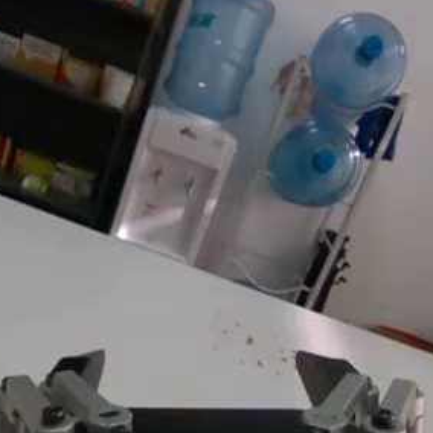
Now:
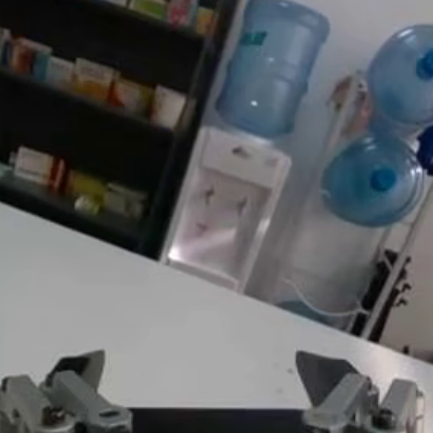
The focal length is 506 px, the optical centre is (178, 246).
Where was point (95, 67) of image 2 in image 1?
[42, 44]
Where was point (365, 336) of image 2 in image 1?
[306, 311]
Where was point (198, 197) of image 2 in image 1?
[147, 177]
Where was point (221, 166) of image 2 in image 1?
[169, 147]
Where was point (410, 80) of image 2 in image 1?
[350, 65]
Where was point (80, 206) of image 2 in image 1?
[27, 185]
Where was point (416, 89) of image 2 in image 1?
[356, 74]
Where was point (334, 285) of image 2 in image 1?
[278, 264]
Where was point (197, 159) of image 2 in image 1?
[145, 139]
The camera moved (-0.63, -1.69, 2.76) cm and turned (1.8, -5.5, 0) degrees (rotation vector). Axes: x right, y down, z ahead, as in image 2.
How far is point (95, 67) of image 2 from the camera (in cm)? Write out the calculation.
In image 1: (42, 44)
Lens distortion: small
Corrected for the turn = (42, 44) rotated by (-1.8, 5.5, 0) degrees = (94, 66)
Disparity in x = 94 - 95 = -1 px, too small to triangulate
Depth by eye ≈ 178.2 cm
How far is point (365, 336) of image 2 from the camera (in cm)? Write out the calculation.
In image 1: (306, 311)
Lens distortion: small
Corrected for the turn = (306, 311) rotated by (-1.8, 5.5, 0) degrees = (360, 329)
Disparity in y = 329 - 336 = -7 px, too small to triangulate
Depth by eye ≈ 162.4 cm
